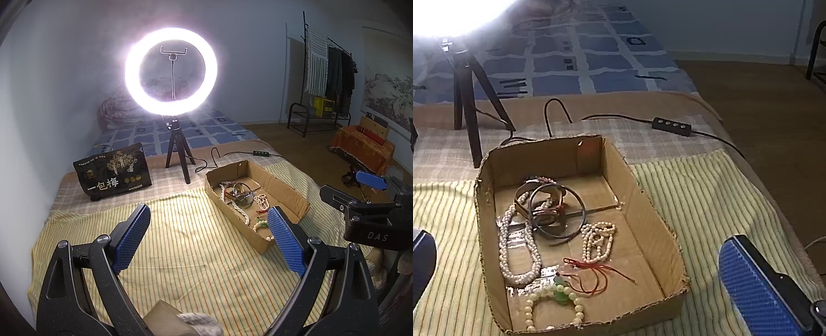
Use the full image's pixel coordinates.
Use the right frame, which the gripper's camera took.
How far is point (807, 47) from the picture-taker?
1.913m

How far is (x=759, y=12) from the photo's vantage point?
1742 millimetres

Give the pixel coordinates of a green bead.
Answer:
(559,282)

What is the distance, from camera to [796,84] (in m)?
1.698

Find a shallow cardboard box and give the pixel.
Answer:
(645, 208)

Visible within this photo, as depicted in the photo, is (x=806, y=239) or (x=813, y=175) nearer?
(x=806, y=239)

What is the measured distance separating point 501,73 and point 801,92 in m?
1.522

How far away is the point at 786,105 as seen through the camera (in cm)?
148.7

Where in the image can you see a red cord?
[600,272]

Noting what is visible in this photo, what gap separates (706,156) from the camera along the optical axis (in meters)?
0.530

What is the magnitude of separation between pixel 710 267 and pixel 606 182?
184 mm

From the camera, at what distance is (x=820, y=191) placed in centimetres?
100.0

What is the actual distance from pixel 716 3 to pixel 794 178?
1126mm

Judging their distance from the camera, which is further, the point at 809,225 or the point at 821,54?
the point at 821,54

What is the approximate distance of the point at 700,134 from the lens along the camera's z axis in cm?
59.0

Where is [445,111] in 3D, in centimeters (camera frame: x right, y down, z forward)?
(-34.9, -11.0, 61.9)

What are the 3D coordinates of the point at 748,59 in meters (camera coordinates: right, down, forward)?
(0.811, -0.640, 1.925)

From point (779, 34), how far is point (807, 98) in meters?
0.543

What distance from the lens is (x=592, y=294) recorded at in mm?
330

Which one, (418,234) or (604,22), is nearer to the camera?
(418,234)
